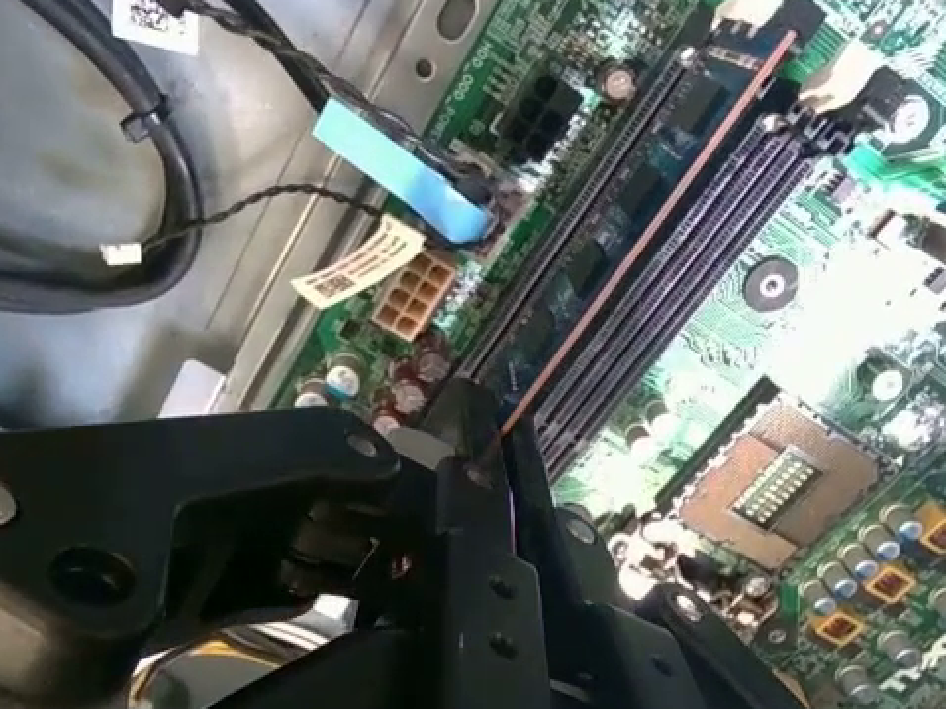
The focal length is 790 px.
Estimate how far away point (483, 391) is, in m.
0.157
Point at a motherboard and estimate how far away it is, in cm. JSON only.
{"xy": [774, 290], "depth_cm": 16.9}
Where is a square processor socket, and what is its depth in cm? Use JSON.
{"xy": [778, 486], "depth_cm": 19.5}
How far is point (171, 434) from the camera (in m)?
0.091
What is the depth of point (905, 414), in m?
0.186
